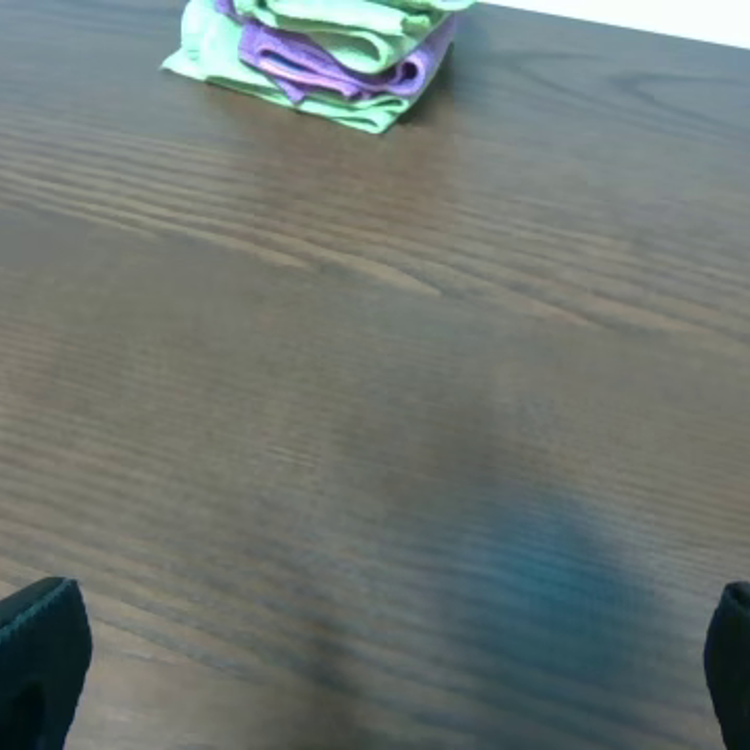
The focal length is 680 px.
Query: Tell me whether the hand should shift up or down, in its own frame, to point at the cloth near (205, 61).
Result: You'd move up.
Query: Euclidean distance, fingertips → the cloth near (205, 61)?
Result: About 0.410 m from the cloth near (205, 61).
